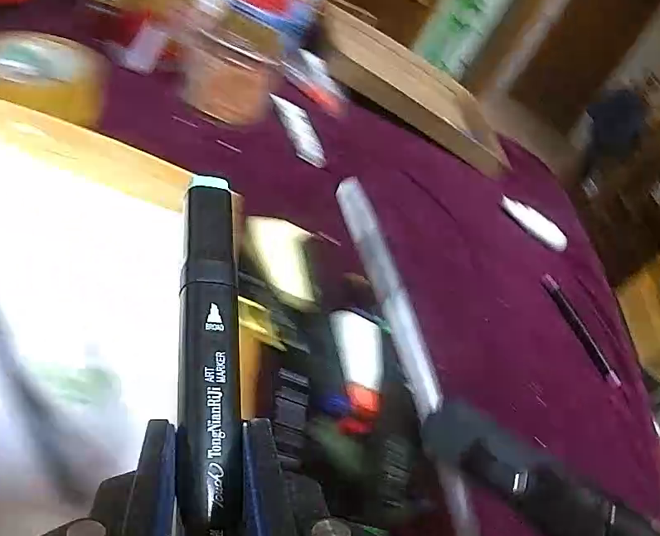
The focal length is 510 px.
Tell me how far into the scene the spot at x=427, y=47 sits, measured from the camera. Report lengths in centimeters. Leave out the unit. 145.2
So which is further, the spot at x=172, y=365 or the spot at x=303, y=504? spot at x=172, y=365
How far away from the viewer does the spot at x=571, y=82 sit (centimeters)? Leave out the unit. 449.9
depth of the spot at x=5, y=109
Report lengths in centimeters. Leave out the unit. 27.0
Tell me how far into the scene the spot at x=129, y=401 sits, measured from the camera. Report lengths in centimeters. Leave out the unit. 24.0
